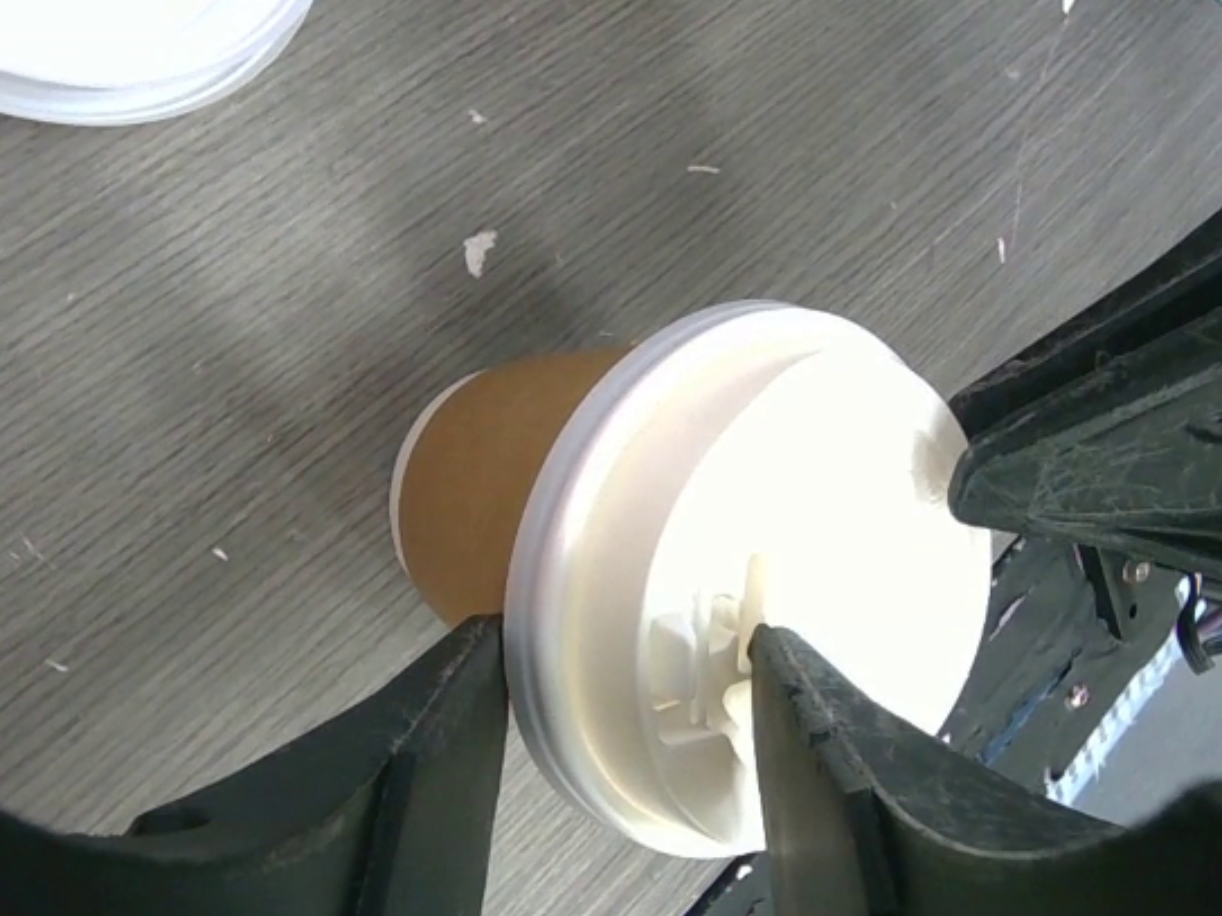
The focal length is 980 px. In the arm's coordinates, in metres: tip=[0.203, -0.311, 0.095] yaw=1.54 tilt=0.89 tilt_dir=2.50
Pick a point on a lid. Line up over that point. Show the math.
Lid: pixel (737, 505)
Where the gripper would land: (624, 637)
Offset right in the picture: about 0.006 m
Offset up in the picture: about 0.022 m
Picture right, in the arm's axes = (cos(yaw), sin(yaw)) = (cos(1.54), sin(1.54)) = (0.031, 1.000)
Picture up, in the arm's axes = (-sin(yaw), cos(yaw)) = (-1.000, 0.031)
Move = offset right * picture right + offset up * picture up = 0.006 * (0.031, 1.000) + 0.022 * (-1.000, 0.031) = (-0.022, 0.007) m
Goal = tip + move = (0.203, -0.311) + (-0.022, 0.007) = (0.181, -0.304) m
Length of the move = sqrt((-0.022)^2 + 0.007^2) = 0.023 m
Lined up already (within 0.02 m)? 0.023 >= 0.02, so no
